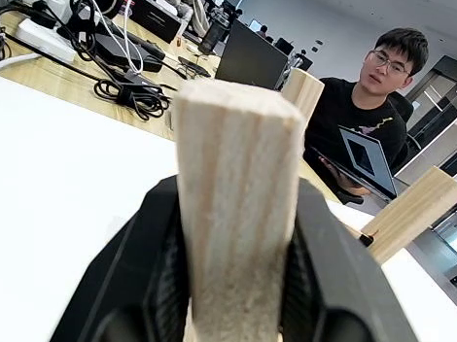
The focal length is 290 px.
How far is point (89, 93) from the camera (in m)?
0.514
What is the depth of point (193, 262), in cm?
6.8
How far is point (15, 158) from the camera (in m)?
0.302
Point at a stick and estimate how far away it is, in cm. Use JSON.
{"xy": [239, 132], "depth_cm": 5.7}
